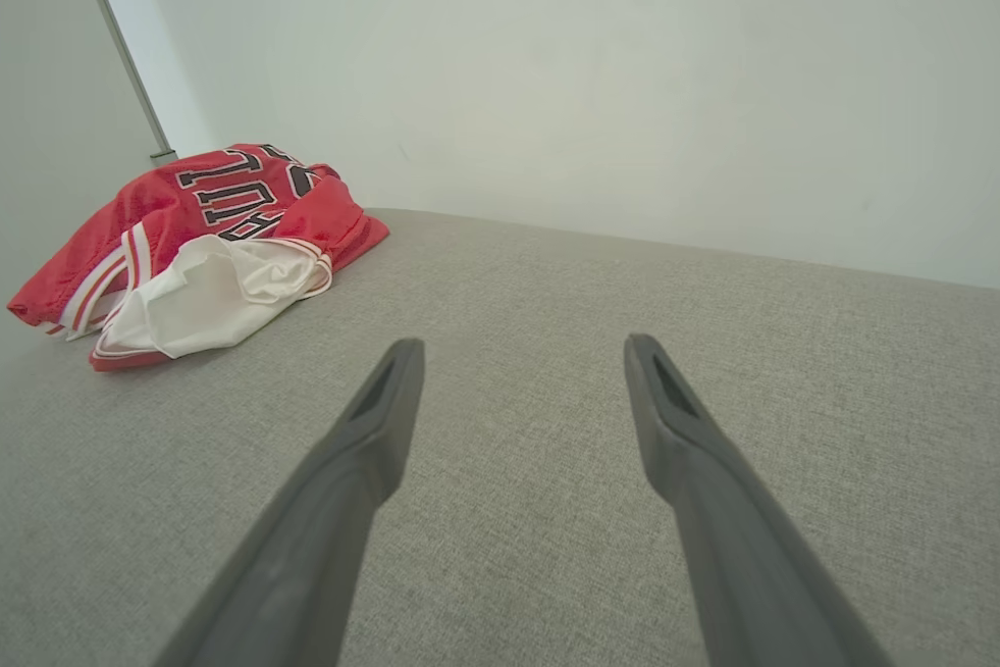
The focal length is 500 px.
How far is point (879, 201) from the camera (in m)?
0.46
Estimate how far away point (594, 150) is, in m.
0.58
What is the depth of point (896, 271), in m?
0.48
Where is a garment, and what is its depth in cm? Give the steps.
Location: (235, 194)
Endpoints: (25, 322), (347, 188)
Span in the image = √((347 − 25)² + (322 − 188)²) = 349 px
Real span ≈ 27.3 cm
Distance from the camera = focal length × real span ÷ span in the image = 500 × 27.3 ÷ 349 = 39.1 cm
